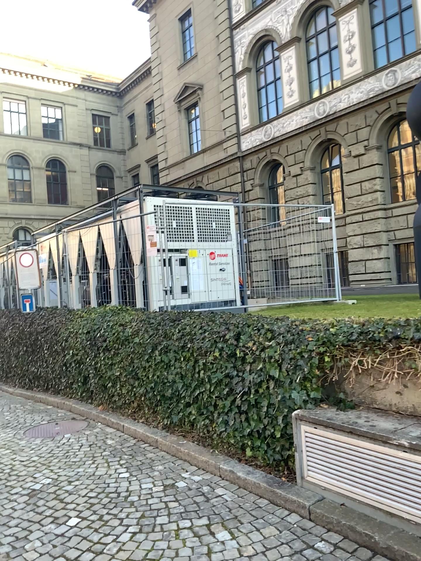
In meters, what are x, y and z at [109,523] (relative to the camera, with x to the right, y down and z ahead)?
(-0.67, 1.68, 3.13)

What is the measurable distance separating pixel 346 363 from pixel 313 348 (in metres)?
0.26

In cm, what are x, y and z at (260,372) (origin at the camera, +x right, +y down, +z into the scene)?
(42, 81, 382)

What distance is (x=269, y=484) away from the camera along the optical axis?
11.1ft

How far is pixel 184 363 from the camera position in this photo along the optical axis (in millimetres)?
4699

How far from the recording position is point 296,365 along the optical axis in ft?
11.7

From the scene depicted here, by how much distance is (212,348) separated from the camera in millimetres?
4387

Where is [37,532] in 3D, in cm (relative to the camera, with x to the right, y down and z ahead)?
(-115, 172, 311)

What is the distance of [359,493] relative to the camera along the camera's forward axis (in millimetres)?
2918

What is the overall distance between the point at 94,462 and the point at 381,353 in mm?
2689

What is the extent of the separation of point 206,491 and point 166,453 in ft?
2.74

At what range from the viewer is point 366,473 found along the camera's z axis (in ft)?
9.40

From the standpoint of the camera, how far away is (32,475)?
399 centimetres

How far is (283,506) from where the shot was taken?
10.3 ft

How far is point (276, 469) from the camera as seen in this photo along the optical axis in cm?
356
